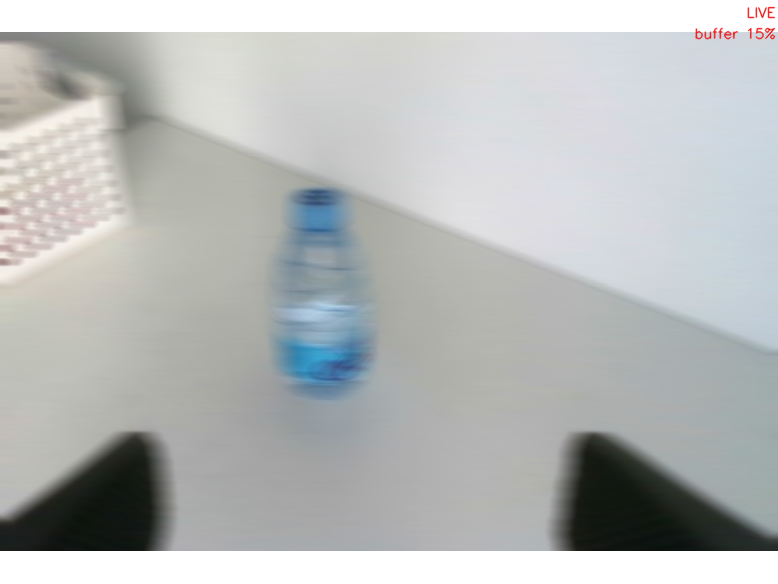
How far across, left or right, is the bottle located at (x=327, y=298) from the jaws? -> 0.4 inches left.
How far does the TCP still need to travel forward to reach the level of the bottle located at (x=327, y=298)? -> 12.3 inches along the approach axis.
